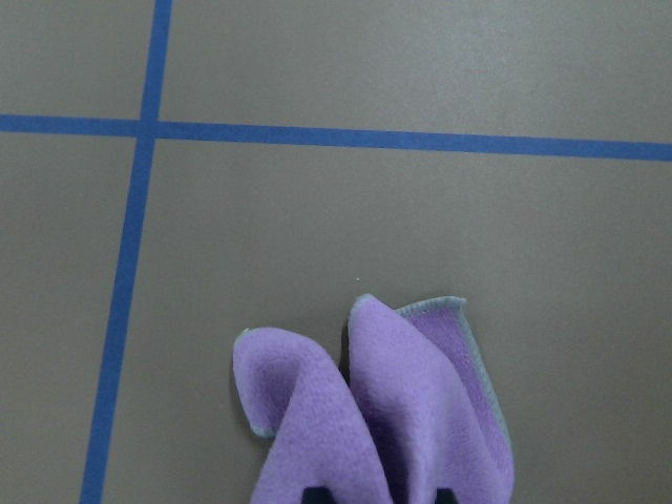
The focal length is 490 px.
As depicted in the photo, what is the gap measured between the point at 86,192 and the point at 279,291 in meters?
0.12

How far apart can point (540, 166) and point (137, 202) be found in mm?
214

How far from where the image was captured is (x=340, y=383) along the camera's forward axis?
18.0cm

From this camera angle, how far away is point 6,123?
264 mm

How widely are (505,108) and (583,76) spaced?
0.160 feet

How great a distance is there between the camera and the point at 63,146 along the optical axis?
0.856 feet

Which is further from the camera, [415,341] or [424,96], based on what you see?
[424,96]

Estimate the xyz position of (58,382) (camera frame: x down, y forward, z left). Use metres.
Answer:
(0.064, 0.235, 0.136)

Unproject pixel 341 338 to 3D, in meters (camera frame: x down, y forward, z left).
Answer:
(0.044, 0.239, -0.002)

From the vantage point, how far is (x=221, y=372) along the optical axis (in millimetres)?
236

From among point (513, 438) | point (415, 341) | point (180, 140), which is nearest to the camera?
point (415, 341)

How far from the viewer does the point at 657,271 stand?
24.6 cm

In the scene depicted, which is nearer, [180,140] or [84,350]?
[84,350]

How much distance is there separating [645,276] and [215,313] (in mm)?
218

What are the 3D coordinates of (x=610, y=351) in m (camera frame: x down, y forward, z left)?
(0.050, 0.238, -0.134)

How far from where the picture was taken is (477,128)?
0.26m

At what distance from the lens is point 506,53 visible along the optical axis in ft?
0.89

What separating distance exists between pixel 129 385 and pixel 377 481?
0.451 ft

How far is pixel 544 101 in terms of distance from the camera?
0.872 ft

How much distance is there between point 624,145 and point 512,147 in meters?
0.06

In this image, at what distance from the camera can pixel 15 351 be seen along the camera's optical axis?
0.24 metres

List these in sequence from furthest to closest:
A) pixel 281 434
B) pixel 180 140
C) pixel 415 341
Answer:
pixel 180 140 > pixel 415 341 > pixel 281 434

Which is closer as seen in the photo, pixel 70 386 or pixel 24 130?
pixel 70 386
